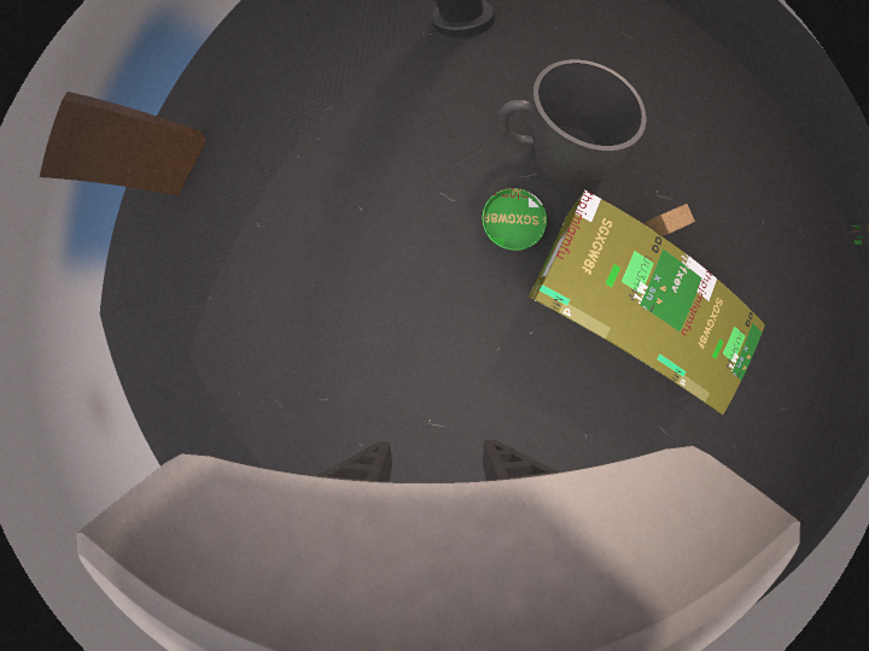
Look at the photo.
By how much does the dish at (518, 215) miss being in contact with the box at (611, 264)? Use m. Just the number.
0.015

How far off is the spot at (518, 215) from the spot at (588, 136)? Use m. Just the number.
0.131

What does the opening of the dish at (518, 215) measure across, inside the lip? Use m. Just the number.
0.064

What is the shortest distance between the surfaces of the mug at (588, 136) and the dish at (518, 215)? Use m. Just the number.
0.030

